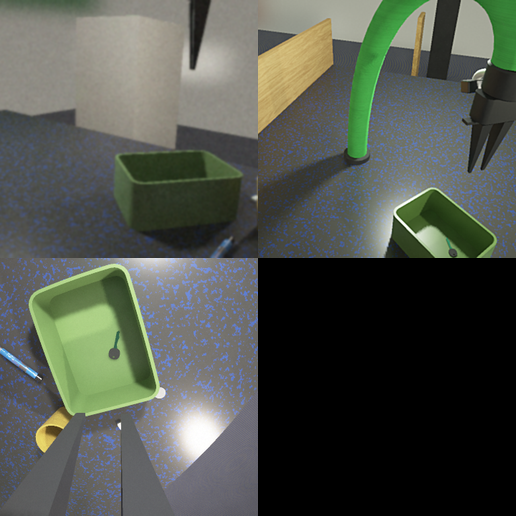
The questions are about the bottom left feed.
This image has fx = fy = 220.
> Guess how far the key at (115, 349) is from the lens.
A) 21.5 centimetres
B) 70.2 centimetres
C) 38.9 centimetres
C) 38.9 centimetres
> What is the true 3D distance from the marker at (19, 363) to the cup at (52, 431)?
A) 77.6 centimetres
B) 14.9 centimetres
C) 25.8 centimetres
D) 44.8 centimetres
B) 14.9 centimetres
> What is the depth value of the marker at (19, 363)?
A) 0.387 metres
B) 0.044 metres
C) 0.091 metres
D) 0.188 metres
A) 0.387 metres
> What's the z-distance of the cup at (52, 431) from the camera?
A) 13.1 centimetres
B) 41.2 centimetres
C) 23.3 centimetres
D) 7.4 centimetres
B) 41.2 centimetres
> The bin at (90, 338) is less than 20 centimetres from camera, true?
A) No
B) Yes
A) No
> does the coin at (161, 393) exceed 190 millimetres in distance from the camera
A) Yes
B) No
A) Yes
